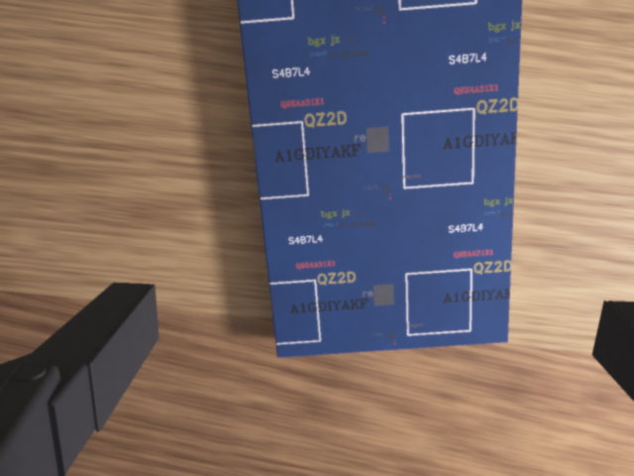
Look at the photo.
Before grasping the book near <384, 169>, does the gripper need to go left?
No
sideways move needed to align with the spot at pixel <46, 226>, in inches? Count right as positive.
-8.5
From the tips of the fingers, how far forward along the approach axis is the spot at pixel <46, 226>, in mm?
239
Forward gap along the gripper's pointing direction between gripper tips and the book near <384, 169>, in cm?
21.8
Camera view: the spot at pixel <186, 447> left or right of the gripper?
left
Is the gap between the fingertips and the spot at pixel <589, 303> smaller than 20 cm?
No
